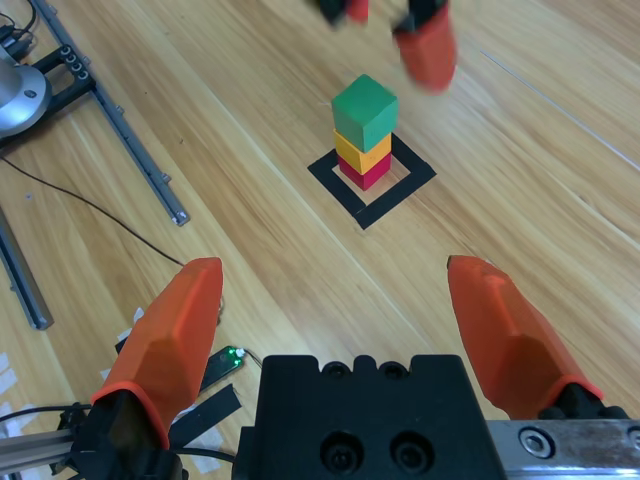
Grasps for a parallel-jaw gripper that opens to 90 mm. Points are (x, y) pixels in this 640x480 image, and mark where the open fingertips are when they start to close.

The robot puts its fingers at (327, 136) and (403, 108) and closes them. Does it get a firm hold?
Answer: Yes

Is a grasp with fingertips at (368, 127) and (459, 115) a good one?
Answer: No

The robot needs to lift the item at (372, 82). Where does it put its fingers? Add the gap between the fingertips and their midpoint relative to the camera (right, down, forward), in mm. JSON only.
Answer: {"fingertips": [[327, 128], [404, 116]], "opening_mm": 70, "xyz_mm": [42, -114, 355]}

